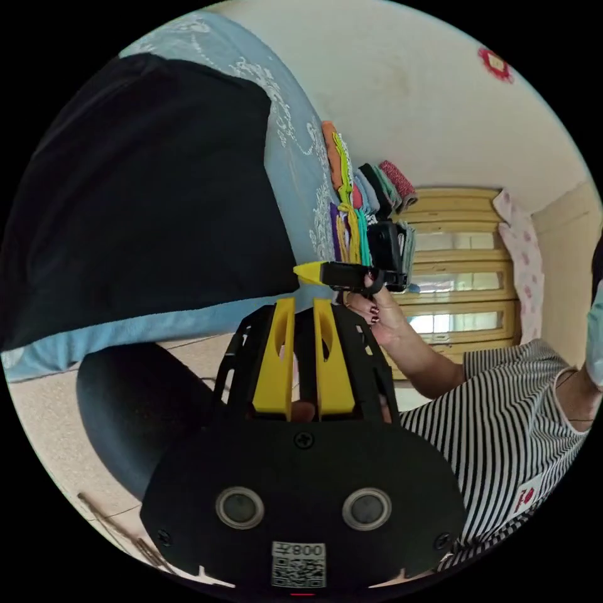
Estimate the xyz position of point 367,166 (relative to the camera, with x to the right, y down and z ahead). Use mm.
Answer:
(469, -1023, 996)

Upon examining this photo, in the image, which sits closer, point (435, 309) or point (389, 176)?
point (389, 176)

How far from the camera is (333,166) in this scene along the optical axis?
0.677 metres

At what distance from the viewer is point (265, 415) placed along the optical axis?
61 millimetres

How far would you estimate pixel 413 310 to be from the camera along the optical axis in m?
1.531

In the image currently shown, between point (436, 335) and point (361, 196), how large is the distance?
56.66 inches

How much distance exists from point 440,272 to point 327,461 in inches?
74.28

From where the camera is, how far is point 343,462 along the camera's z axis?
0.040 meters

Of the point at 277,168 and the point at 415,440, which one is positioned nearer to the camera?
the point at 415,440

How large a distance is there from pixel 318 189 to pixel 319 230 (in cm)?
17.5

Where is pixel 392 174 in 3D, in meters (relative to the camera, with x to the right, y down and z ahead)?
(0.649, -0.961, 0.979)

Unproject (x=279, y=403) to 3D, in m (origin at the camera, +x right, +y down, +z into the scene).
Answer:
(-0.010, 0.038, 0.063)

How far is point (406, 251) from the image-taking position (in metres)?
0.930

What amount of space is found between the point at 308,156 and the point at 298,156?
0.368 feet

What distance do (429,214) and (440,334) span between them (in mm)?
1165

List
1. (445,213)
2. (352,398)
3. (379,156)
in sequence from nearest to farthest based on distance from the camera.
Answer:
(352,398) → (379,156) → (445,213)

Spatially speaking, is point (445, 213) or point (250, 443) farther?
point (445, 213)

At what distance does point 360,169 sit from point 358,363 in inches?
56.53

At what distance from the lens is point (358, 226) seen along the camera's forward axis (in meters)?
0.635

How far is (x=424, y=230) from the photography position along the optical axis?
1335 millimetres

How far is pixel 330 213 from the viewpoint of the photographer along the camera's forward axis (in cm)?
62.8

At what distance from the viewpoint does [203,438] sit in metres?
0.044

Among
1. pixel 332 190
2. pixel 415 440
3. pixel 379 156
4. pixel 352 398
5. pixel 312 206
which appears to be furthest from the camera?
pixel 379 156
